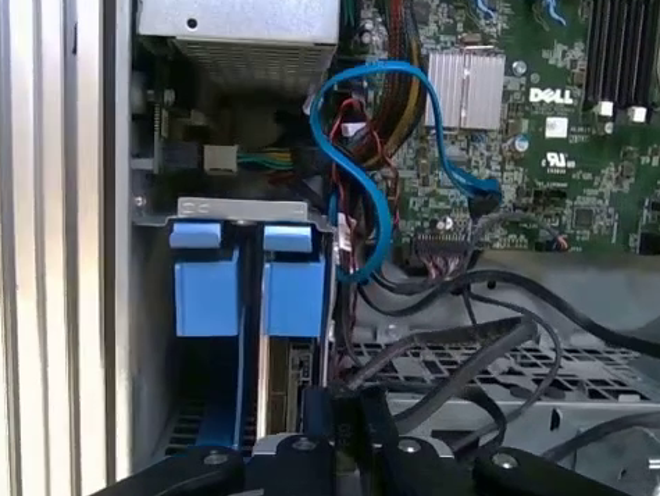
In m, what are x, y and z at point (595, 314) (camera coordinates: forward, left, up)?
(0.368, -0.172, -0.043)

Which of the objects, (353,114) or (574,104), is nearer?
(353,114)

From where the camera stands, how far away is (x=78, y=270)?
0.328m

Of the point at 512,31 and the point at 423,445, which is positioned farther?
the point at 512,31

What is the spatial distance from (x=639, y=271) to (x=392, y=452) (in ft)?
1.046

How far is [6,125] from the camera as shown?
0.311 meters

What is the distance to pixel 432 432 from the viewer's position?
268 millimetres

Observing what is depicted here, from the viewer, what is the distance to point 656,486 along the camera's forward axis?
21.4 centimetres

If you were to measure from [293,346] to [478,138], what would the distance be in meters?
0.191

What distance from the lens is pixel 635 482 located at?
227 mm

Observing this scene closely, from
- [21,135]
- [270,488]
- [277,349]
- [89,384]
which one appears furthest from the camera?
[89,384]

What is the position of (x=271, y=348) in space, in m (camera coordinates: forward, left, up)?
(0.199, 0.021, -0.036)

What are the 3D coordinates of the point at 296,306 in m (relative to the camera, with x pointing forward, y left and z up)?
(0.191, 0.012, -0.020)

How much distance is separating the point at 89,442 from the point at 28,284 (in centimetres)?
10.8

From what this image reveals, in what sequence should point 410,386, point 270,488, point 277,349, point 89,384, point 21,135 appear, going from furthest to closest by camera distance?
point 89,384 > point 21,135 > point 410,386 > point 277,349 > point 270,488

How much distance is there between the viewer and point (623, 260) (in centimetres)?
36.4

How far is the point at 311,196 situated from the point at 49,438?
0.231 metres

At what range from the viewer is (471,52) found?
318 millimetres

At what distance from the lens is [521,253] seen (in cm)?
35.5

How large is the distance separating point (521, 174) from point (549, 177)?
1.8 cm

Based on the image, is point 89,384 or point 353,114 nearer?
point 353,114

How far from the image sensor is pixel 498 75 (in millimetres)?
320

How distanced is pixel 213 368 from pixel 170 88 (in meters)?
0.185
